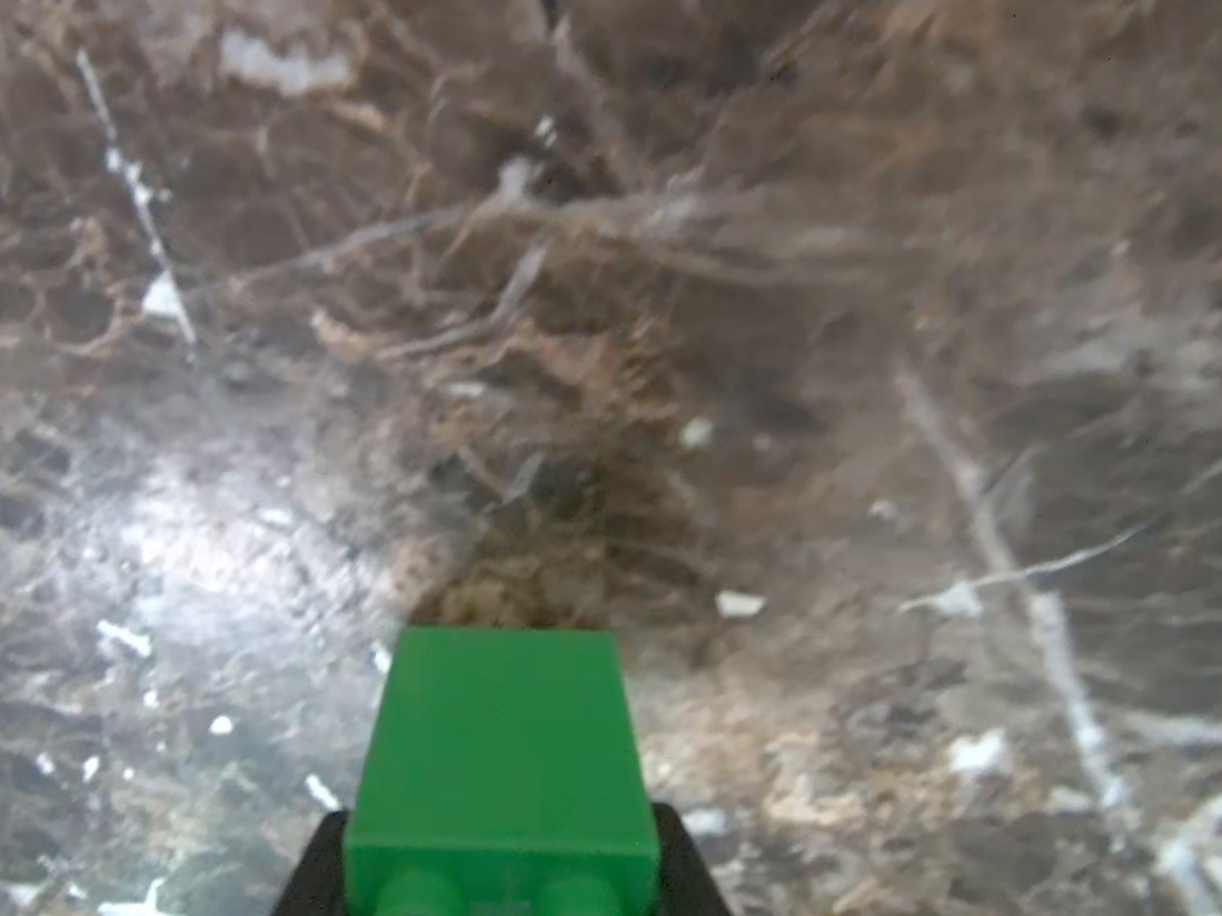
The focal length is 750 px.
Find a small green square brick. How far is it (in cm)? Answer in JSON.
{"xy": [499, 828], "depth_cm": 7.7}
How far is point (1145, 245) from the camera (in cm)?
9.4
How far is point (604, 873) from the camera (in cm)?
7.6
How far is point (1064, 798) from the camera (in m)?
0.12
